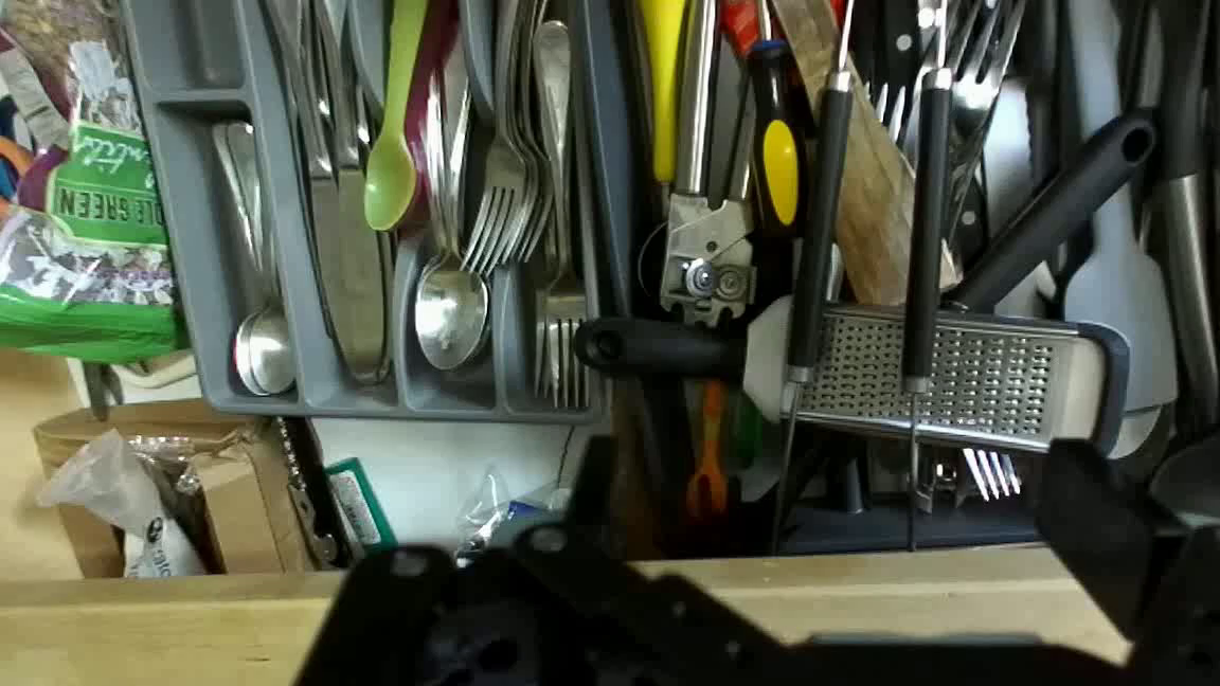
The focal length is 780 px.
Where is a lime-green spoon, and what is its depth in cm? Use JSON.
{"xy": [392, 175], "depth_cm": 44.2}
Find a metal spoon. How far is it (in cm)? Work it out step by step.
Position in the image: (452, 317)
Edges: (451, 51), (451, 368)
Apparent size = 368 − 51 = 317 px
Physical size ≈ 17.6 cm
Distance = focal length × physical size ÷ apparent size = 780 × 17.6 ÷ 317 = 43.3 cm
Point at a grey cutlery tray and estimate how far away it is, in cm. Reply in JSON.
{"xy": [350, 400], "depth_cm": 48.2}
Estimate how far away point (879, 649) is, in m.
0.095
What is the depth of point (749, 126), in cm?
39.6
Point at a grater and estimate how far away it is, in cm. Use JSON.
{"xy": [953, 372], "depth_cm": 37.5}
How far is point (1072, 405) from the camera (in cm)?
36.9
